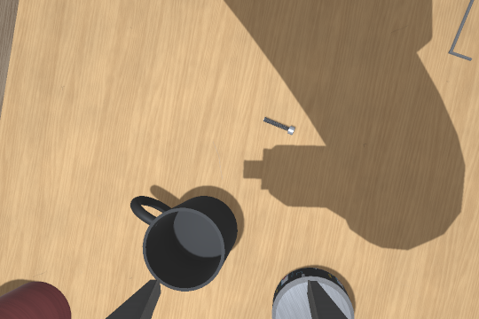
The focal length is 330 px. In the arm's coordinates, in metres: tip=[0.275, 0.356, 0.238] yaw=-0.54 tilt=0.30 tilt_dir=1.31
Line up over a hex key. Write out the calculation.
Hex key: at (459, 33)
Where the gripper would land: (266, 200)
Offset right in the picture: about 0.202 m
Offset up in the picture: about 0.183 m
Picture right, in the arm's axes = (cos(yaw), sin(yaw)) = (cos(-0.54), sin(-0.54)) = (0.858, -0.514)
Picture up, in the arm's axes = (-sin(yaw), cos(yaw)) = (0.514, 0.858)
Move = offset right * picture right + offset up * picture up = 0.202 * (0.858, -0.514) + 0.183 * (0.514, 0.858) = (0.267, 0.053) m
New position = tip + move = (0.275, 0.356) + (0.267, 0.053) = (0.542, 0.409) m
Distance to move = sqrt(0.267^2 + 0.053^2) = 0.272 m
Lined up to begin with (within 0.02 m)? 0.272 >= 0.02, so no
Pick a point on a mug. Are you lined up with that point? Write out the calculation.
Mug: at (186, 240)
Where the gripper would land: (266, 200)
Offset right in the picture: about -0.091 m
Offset up in the picture: about -0.048 m
Picture right, in the arm's axes = (cos(yaw), sin(yaw)) = (cos(-0.54), sin(-0.54)) = (0.858, -0.514)
Picture up, in the arm's axes = (-sin(yaw), cos(yaw)) = (0.514, 0.858)
Move = offset right * picture right + offset up * picture up = -0.091 * (0.858, -0.514) + (-0.048) * (0.514, 0.858) = (-0.103, 0.006) m
New position = tip + move = (0.275, 0.356) + (-0.103, 0.006) = (0.172, 0.362) m
Distance to move = sqrt((-0.103)^2 + 0.006^2) = 0.103 m
Lined up (within 0.02 m)? 0.103 >= 0.02, so no
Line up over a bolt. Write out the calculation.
Bolt: at (283, 127)
Where the gripper would land: (266, 200)
Offset right in the picture: about 0.018 m
Offset up in the picture: about 0.083 m
Picture right, in the arm's axes = (cos(yaw), sin(yaw)) = (cos(-0.54), sin(-0.54)) = (0.858, -0.514)
Picture up, in the arm's axes = (-sin(yaw), cos(yaw)) = (0.514, 0.858)
Move = offset right * picture right + offset up * picture up = 0.018 * (0.858, -0.514) + 0.083 * (0.514, 0.858) = (0.058, 0.062) m
New position = tip + move = (0.275, 0.356) + (0.058, 0.062) = (0.333, 0.418) m
Distance to move = sqrt(0.058^2 + 0.062^2) = 0.085 m
Lined up to begin with (within 0.02 m)? 0.085 >= 0.02, so no
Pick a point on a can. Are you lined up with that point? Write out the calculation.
Can: at (296, 297)
Where the gripper would land: (266, 200)
Offset right in the picture: about 0.034 m
Offset up in the picture: about -0.094 m
Picture right, in the arm's axes = (cos(yaw), sin(yaw)) = (cos(-0.54), sin(-0.54)) = (0.858, -0.514)
Picture up, in the arm's axes = (-sin(yaw), cos(yaw)) = (0.514, 0.858)
Move = offset right * picture right + offset up * picture up = 0.034 * (0.858, -0.514) + (-0.094) * (0.514, 0.858) = (-0.019, -0.098) m
New position = tip + move = (0.275, 0.356) + (-0.019, -0.098) = (0.256, 0.258) m
Distance to move = sqrt((-0.019)^2 + (-0.098)^2) = 0.100 m
Lined up (within 0.02 m)? 0.100 >= 0.02, so no
